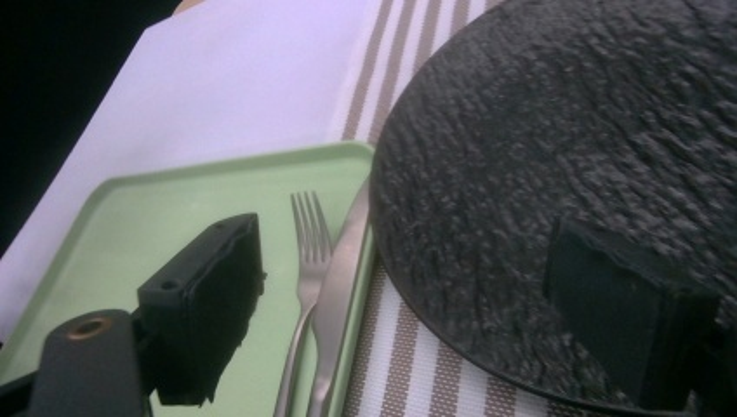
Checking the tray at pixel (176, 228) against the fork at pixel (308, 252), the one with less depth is the fork.
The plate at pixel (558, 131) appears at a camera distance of 7.0 inches.
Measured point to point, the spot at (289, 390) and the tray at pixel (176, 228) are 7.3 inches apart.
